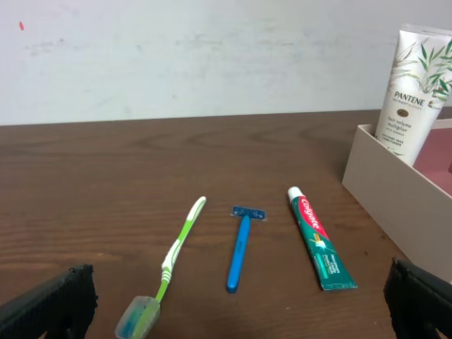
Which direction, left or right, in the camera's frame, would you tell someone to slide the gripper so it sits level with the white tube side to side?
Right.
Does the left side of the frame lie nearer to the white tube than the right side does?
No.
